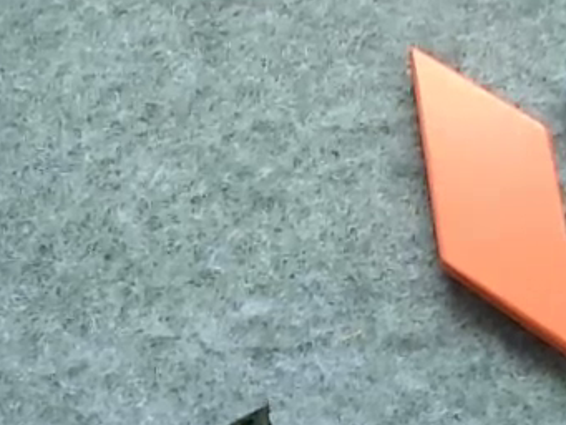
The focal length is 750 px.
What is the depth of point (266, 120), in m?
0.172
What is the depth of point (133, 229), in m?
0.173
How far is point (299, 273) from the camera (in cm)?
16.3
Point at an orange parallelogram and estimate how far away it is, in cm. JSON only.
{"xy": [503, 244], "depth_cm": 14.6}
